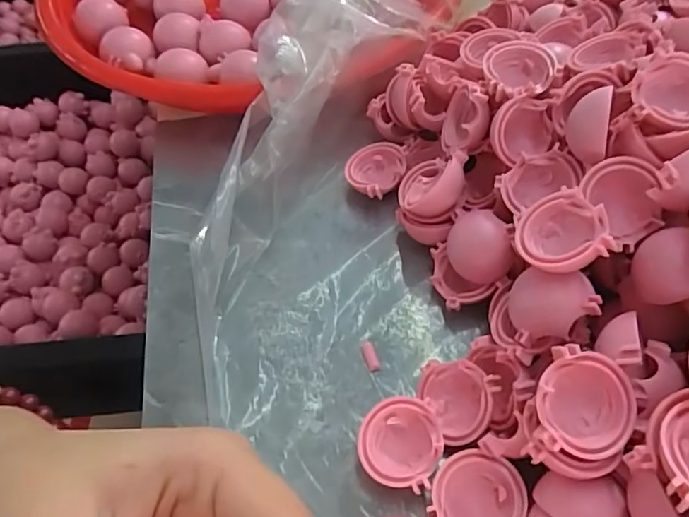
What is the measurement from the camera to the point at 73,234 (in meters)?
0.594

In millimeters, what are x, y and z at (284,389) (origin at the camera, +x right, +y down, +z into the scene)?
(-23, 51, 224)

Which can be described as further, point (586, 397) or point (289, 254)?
point (289, 254)

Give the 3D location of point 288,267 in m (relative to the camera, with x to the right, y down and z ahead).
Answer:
(-0.025, 0.004, 0.259)

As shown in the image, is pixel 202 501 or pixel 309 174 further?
pixel 309 174

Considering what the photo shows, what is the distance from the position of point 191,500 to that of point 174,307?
10.9 cm

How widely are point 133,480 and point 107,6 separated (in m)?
0.278

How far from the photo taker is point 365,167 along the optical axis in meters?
0.276

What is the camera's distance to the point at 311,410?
219mm

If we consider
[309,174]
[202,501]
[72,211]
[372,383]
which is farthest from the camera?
[72,211]

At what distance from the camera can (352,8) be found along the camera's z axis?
0.273 meters

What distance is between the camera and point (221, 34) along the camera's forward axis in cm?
30.4

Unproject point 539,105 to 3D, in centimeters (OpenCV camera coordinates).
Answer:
(7.9, -6.2, 22.3)

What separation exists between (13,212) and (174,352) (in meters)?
0.446

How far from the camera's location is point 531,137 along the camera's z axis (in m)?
0.232

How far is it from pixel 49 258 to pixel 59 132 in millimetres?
161

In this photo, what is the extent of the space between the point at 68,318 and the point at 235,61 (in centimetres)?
31.2

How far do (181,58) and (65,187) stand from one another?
0.369 m

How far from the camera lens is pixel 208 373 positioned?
23.0 cm

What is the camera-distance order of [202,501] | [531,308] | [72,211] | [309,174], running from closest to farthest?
[202,501] < [531,308] < [309,174] < [72,211]

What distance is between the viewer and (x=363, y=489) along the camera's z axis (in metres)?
0.203

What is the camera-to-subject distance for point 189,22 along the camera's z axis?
32.0cm

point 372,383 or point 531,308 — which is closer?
point 531,308
